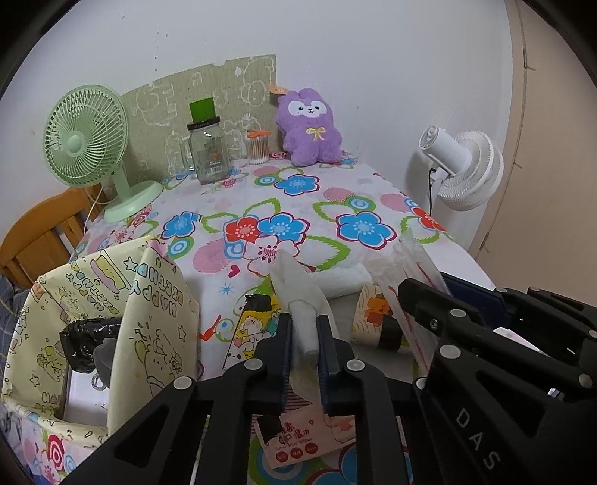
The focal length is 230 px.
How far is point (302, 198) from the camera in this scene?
36.2 cm

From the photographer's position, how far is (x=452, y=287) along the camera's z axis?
10.6 cm

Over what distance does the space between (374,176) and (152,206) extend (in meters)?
0.464

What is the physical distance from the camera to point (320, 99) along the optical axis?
1.507ft

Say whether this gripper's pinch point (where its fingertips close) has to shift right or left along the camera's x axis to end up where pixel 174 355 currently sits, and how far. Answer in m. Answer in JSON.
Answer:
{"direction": "left", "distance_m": 0.085}

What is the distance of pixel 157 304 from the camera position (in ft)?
0.418

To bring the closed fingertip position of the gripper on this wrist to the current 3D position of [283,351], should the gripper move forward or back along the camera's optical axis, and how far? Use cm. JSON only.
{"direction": "back", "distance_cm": 4.5}

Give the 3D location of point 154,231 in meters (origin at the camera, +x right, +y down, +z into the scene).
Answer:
(-0.250, -0.051, 0.333)

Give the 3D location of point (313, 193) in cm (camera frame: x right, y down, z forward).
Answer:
(2.2, -11.4, 37.3)

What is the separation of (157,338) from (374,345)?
15.5 cm

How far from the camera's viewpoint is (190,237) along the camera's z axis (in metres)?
0.308

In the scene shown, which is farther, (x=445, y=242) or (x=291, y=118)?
(x=291, y=118)

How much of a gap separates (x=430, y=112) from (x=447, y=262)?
65.9 cm

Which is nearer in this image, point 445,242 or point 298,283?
point 298,283

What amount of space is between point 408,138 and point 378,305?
0.699 meters

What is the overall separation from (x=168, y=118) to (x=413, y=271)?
620 mm

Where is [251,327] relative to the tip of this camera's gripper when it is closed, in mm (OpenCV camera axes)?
(-39, 18, 43)

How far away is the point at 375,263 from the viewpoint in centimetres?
22.8

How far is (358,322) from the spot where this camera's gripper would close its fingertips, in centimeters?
6.3

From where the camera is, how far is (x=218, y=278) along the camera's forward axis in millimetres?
245

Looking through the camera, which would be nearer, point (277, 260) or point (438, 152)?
point (277, 260)

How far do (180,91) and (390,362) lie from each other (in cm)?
65.7

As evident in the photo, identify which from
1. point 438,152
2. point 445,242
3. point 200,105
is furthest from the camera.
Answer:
point 438,152

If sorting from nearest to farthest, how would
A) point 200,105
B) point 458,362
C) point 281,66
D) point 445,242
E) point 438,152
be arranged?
point 458,362 < point 445,242 < point 200,105 < point 281,66 < point 438,152

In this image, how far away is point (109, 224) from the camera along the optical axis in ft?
1.239

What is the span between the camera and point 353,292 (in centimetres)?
21.8

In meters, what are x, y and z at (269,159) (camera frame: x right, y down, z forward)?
(-0.076, -0.249, 0.523)
